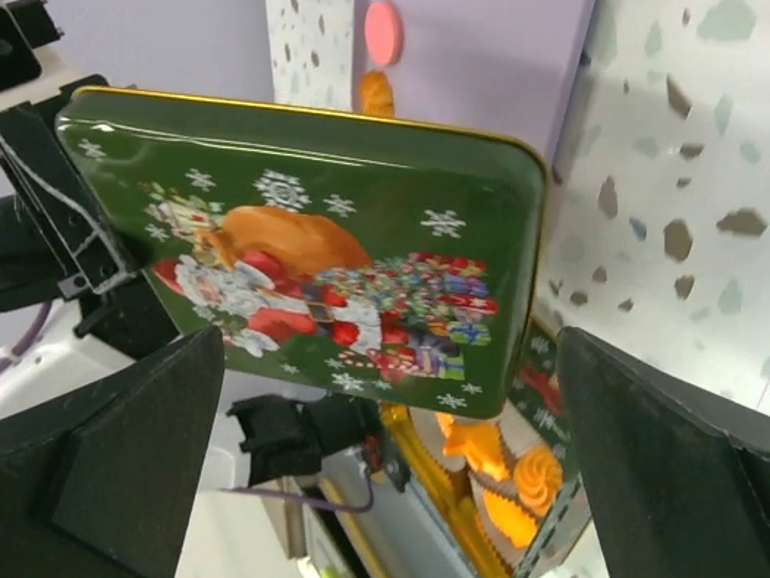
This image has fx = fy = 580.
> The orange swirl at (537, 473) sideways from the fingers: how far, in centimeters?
Right by 8.6 cm.
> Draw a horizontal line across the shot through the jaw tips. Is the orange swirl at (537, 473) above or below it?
Below.
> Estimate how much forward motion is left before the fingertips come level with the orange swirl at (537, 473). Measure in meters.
0.044 m.
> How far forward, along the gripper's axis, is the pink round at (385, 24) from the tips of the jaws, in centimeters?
30.7 cm.
